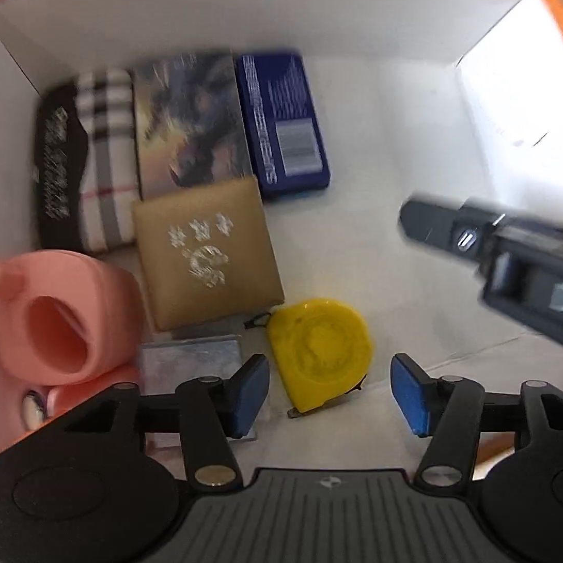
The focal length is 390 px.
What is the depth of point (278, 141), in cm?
19.3
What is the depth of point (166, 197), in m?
0.148
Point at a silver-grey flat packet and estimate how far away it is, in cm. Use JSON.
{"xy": [191, 363], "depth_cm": 16.7}
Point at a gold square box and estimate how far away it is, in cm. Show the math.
Pixel: (207, 252)
Edges: (192, 188), (220, 318)
Size in the image = √((220 − 192)² + (318 − 188)²) = 133 px
Physical size ≈ 5.5 cm
Depth = focal length × physical size ÷ size in the image = 390 × 5.5 ÷ 133 = 16.1 cm
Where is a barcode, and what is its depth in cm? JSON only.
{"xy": [285, 127], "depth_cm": 19.5}
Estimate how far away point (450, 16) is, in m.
0.203
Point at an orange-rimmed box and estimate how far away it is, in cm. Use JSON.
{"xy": [246, 4], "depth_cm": 16.8}
